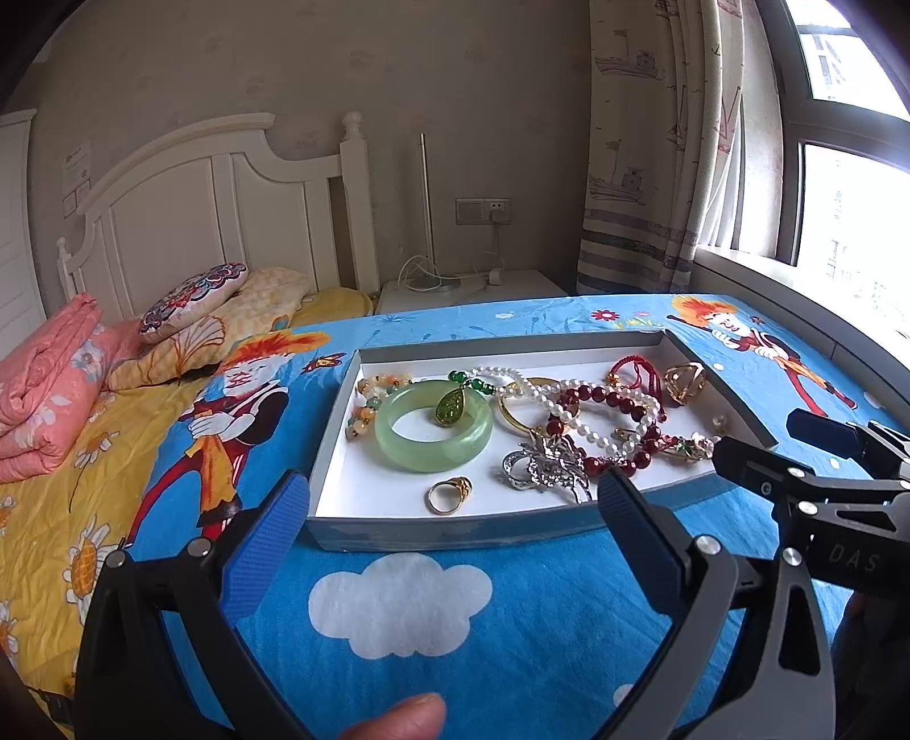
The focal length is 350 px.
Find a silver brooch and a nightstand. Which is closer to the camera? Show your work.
Silver brooch: pixel (554, 458), depth ≈ 19.4 cm
Nightstand: pixel (519, 283), depth ≈ 98.8 cm
Depths: 19.4 < 98.8
Closer: silver brooch
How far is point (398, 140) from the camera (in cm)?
87.7
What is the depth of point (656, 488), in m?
0.15
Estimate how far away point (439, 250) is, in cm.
106.9
